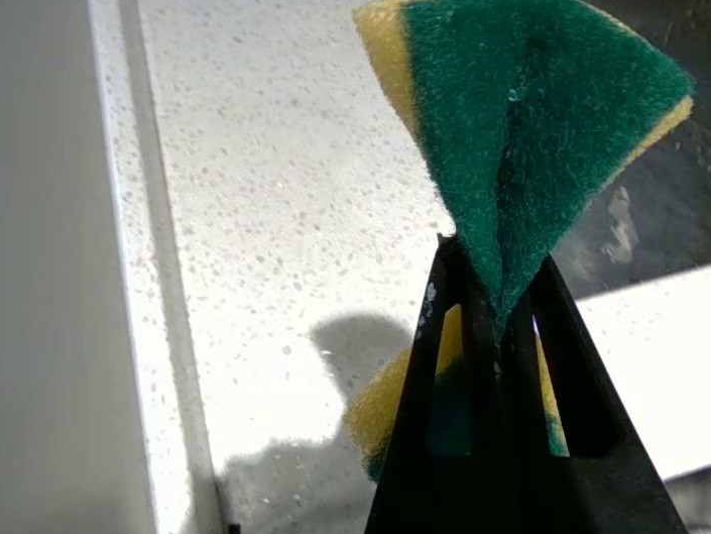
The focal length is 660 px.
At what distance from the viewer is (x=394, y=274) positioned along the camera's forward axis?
0.35m

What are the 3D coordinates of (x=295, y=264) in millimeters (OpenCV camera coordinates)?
(-30, -1, 355)

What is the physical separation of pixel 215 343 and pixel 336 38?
0.647ft

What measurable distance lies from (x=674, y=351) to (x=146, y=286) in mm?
268

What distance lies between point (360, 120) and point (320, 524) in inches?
8.67

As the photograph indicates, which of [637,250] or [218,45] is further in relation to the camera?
[637,250]

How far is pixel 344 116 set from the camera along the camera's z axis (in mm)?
386

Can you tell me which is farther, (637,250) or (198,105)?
(637,250)

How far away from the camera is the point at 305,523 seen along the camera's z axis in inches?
12.13

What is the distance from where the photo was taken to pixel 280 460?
0.32 metres

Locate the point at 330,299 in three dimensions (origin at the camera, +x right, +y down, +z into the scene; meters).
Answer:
(-0.012, 0.017, 0.348)

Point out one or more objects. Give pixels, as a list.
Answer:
- folded sponge [528,121]

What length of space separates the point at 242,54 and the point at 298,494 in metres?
0.25

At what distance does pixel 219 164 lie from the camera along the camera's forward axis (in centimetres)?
37.4

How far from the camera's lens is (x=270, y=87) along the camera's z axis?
1.285ft

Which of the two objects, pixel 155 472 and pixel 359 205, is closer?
pixel 155 472

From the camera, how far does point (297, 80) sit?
39.4cm

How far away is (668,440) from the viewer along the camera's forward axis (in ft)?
1.04
